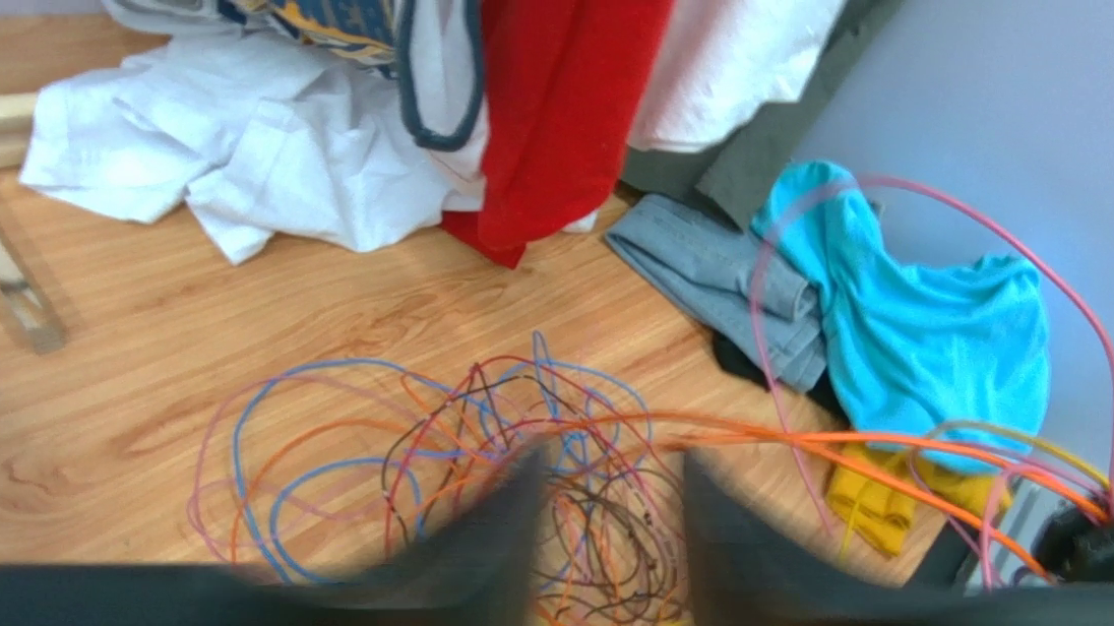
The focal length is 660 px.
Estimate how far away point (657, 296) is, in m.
0.564
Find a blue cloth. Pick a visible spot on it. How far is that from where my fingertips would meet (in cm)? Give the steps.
Where the fingertips would meet: at (610, 456), depth ~ 14.9 cm
Blue cloth: at (932, 331), depth ~ 52.9 cm
Ahead = object depth - fingertip depth = 52.9 - 14.9 = 38.0 cm
Right of the fingertips ~ 25.7 cm
Down from the fingertips ~ -5.1 cm
Straight-line distance = sqrt(ahead**2 + right**2 + down**2) = sqrt(38.0**2 + 25.7**2 + (-5.1)**2) = 46.2 cm
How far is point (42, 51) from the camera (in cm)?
44.7
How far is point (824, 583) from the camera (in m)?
0.070
